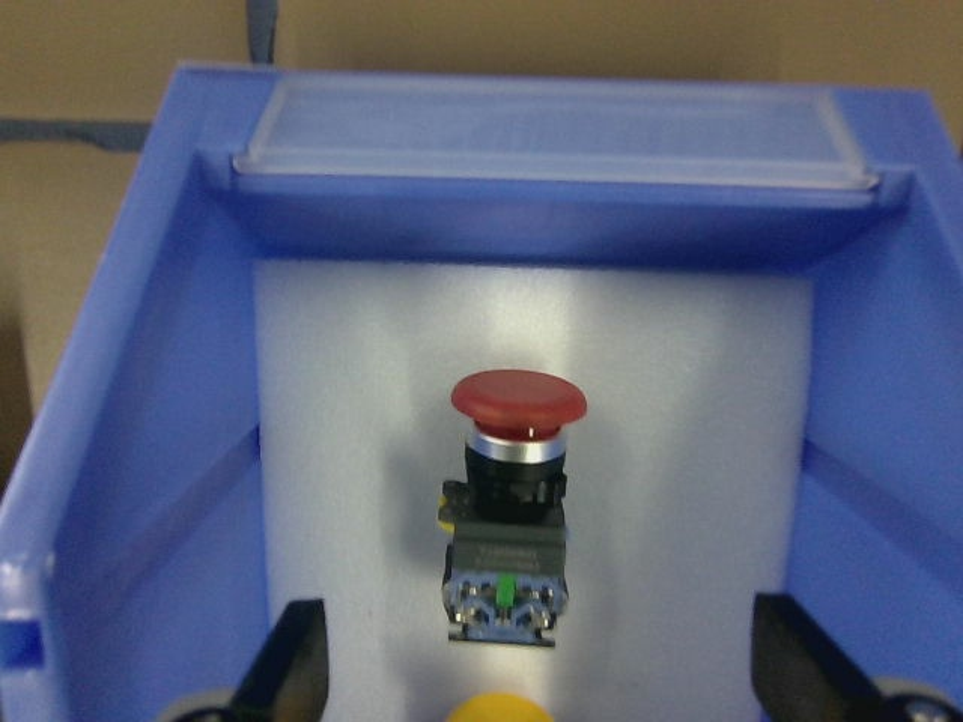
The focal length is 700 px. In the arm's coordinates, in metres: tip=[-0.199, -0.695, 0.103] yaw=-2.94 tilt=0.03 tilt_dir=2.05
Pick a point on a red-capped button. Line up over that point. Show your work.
Red-capped button: pixel (513, 405)
Spot straight below the gripper: (525, 545)
Offset right in the image ~ -0.002 m
Offset up in the image ~ 0.041 m
Image right, in the arm's axes = (cos(yaw), sin(yaw)) = (cos(-2.94), sin(-2.94)) = (-0.980, -0.200)
Image up, in the arm's axes = (-sin(yaw), cos(yaw)) = (0.200, -0.980)
Move = offset right * image right + offset up * image up = -0.002 * (-0.980, -0.200) + 0.041 * (0.200, -0.980) = (0.010, -0.040) m
New position = tip + move = (-0.199, -0.695) + (0.010, -0.040) = (-0.189, -0.735) m
Length of the move = sqrt(0.010**2 + (-0.040)**2) = 0.041 m
Lined up before the move (within 0.02 m)? 0.041 >= 0.02, so no
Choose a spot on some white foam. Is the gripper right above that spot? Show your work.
White foam: pixel (689, 364)
Spot straight below the gripper: (525, 545)
Offset right in the image ~ 0.055 m
Offset up in the image ~ 0.046 m
Image right, in the arm's axes = (cos(yaw), sin(yaw)) = (cos(-2.94), sin(-2.94)) = (-0.980, -0.200)
Image up, in the arm's axes = (-sin(yaw), cos(yaw)) = (0.200, -0.980)
Move = offset right * image right + offset up * image up = 0.055 * (-0.980, -0.200) + 0.046 * (0.200, -0.980) = (-0.045, -0.056) m
New position = tip + move = (-0.199, -0.695) + (-0.045, -0.056) = (-0.244, -0.751) m
Length of the move = sqrt((-0.045)**2 + (-0.056)**2) = 0.072 m
Lined up (within 0.02 m)? 0.072 >= 0.02, so no
